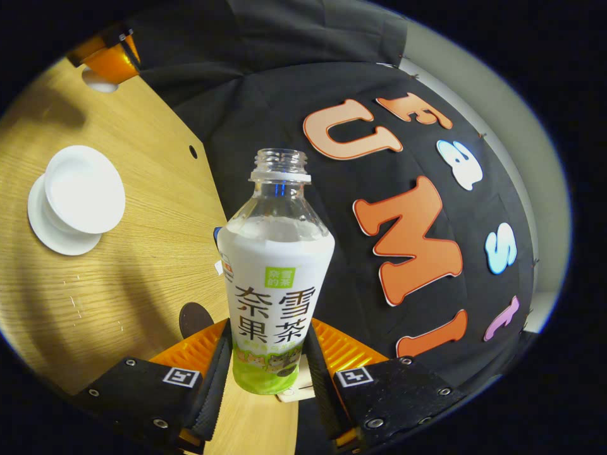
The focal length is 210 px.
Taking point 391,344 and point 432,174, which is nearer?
point 391,344

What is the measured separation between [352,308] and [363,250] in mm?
184

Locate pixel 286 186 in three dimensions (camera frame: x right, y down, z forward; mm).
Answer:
(-7, -21, 88)

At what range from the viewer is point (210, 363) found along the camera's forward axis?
7.1 cm

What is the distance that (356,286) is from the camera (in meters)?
0.526

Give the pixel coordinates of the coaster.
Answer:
(194,319)

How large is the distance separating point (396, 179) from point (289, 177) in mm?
588

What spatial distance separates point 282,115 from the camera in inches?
23.27

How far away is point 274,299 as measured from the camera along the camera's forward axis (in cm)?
8.2

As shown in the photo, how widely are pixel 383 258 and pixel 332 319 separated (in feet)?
0.787

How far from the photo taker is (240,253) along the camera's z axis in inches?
3.06

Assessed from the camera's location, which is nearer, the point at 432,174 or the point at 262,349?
the point at 262,349

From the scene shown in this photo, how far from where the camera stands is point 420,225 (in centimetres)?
54.2

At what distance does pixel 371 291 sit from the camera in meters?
0.519

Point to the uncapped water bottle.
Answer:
[277, 278]

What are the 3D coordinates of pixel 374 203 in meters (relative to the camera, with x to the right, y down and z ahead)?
(0.207, -0.077, 0.557)

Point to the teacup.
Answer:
[81, 189]

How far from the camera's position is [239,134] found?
58.2 centimetres

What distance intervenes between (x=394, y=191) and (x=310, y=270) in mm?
571

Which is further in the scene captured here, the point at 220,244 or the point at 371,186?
the point at 371,186
